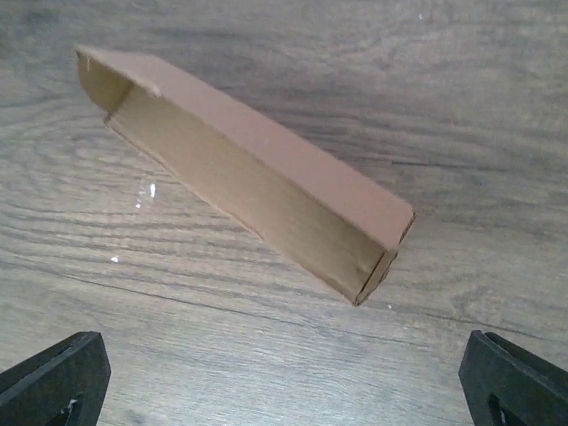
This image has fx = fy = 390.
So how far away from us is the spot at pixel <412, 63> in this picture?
29.2 centimetres

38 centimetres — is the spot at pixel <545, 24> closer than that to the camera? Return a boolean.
true

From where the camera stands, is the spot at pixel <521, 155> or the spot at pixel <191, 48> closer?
the spot at pixel <521, 155>

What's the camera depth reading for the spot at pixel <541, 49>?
27.5 centimetres

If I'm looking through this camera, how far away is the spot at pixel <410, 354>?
25.5 centimetres

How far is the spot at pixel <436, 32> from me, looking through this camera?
29.3 centimetres

